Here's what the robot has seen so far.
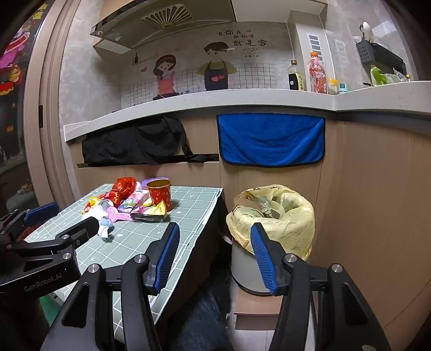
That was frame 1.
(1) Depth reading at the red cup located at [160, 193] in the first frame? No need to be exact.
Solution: 43 cm.
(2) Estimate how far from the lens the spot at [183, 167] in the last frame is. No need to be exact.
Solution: 60 cm.
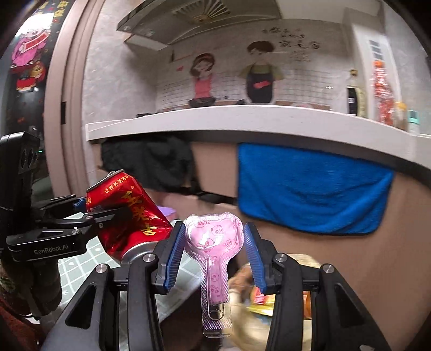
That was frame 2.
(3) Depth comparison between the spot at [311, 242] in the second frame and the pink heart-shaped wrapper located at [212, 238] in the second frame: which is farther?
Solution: The spot at [311, 242] in the second frame.
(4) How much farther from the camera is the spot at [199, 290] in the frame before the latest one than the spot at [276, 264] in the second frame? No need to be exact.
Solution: 29 cm.
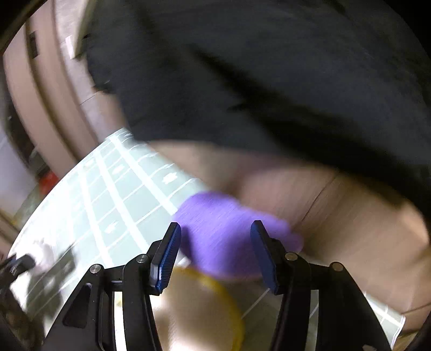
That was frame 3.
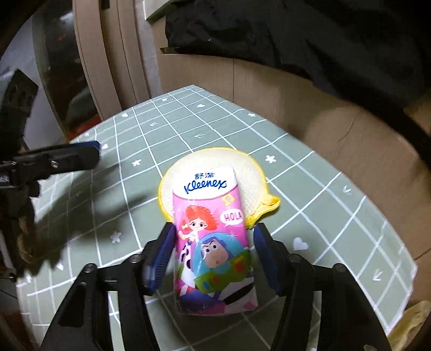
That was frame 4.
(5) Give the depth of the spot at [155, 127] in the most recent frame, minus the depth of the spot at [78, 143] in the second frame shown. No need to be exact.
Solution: -46 cm.
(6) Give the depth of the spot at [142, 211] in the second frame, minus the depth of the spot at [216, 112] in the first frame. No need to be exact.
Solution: -34 cm.
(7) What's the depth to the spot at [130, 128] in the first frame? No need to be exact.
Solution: 58 cm.
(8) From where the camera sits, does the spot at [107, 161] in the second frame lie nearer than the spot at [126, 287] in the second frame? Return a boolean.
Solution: False
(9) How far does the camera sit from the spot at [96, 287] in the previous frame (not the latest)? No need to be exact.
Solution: 5 cm.
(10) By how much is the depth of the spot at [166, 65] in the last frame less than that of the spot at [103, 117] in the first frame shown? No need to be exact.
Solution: 8 cm.
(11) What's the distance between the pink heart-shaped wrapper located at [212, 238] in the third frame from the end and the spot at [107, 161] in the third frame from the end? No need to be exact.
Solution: 79 cm.
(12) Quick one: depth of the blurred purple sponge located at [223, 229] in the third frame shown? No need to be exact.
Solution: 12 cm.
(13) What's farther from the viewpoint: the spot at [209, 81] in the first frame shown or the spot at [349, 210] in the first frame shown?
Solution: The spot at [209, 81] in the first frame shown.
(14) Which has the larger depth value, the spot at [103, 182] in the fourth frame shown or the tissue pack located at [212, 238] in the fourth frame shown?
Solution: The spot at [103, 182] in the fourth frame shown.
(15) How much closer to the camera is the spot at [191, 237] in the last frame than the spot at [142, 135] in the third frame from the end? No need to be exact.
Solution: 41 cm.
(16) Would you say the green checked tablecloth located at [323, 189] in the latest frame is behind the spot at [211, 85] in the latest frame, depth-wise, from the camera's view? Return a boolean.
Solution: False
